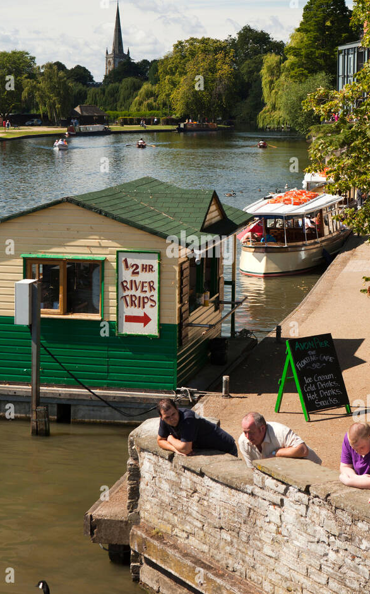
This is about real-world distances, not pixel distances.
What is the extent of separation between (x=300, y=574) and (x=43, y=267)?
8235mm

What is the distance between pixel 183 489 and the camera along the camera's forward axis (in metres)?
9.40

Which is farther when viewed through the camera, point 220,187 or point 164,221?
point 220,187

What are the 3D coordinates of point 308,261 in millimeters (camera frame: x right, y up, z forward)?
(4638, 1331, 32339)

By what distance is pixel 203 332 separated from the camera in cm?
1623

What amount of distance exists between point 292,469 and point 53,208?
774 cm

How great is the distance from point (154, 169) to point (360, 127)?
62038 millimetres

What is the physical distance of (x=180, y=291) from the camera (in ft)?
48.1

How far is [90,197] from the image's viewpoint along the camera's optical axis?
14948 mm

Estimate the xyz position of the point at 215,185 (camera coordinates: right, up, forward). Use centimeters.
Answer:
(218, 790, 6112)

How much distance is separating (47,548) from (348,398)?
5587mm

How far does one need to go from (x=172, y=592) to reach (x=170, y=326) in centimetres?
536

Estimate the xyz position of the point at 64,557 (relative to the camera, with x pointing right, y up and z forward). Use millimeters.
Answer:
(-1527, -3294, 11022)

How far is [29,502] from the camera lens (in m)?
12.7

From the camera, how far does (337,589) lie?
765 centimetres

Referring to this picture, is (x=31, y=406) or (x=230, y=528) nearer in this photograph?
(x=230, y=528)

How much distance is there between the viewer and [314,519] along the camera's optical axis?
779cm

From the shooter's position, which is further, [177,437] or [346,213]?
[346,213]

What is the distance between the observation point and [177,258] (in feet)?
46.5

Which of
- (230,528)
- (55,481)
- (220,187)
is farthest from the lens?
(220,187)

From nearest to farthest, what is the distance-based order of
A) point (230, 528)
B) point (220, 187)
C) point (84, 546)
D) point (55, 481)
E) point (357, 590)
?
point (357, 590) < point (230, 528) < point (84, 546) < point (55, 481) < point (220, 187)

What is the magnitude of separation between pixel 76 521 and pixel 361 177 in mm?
6623

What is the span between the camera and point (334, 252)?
35.0 metres
